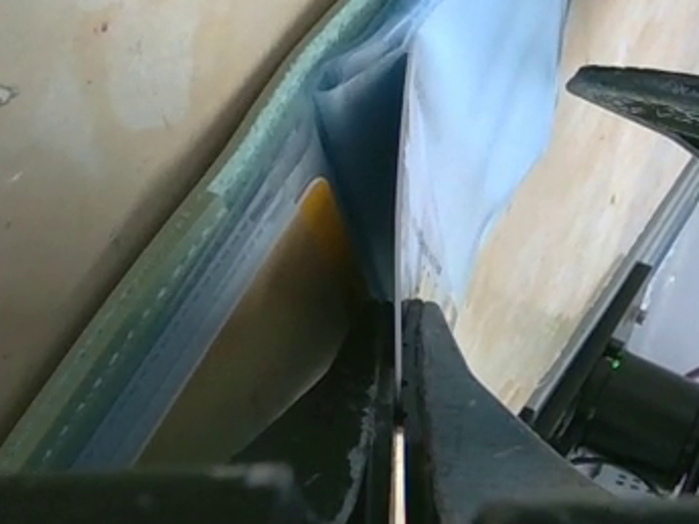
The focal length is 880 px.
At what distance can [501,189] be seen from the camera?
0.203 m

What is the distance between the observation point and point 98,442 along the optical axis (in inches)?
4.15

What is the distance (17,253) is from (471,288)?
6.47 inches

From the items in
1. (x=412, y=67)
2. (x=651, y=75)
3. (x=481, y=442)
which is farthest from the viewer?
(x=651, y=75)

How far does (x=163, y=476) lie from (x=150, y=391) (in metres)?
0.079

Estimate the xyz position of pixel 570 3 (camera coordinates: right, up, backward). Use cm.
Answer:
(5.5, 6.4, -21.1)

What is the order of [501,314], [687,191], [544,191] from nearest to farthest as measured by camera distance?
[544,191] → [501,314] → [687,191]

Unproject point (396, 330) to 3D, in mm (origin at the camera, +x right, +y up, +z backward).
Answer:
(7, -9, -124)

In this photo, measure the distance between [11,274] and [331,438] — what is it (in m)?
0.036

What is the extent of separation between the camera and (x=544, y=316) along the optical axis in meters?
0.351

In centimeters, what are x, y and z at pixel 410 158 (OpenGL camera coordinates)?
(1.0, 1.7, -14.1)

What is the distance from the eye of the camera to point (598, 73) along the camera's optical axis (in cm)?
18.4

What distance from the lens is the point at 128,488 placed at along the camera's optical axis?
3.4 centimetres

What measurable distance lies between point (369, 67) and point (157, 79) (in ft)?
0.118

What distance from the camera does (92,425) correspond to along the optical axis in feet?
0.341

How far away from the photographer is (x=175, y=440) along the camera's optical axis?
12.5cm

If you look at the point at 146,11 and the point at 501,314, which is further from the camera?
the point at 501,314

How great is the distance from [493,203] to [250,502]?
6.83 inches

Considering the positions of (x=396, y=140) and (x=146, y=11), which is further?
(x=396, y=140)

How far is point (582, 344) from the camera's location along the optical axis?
18.52 inches

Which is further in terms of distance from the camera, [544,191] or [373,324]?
[544,191]

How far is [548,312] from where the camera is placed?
0.360 meters
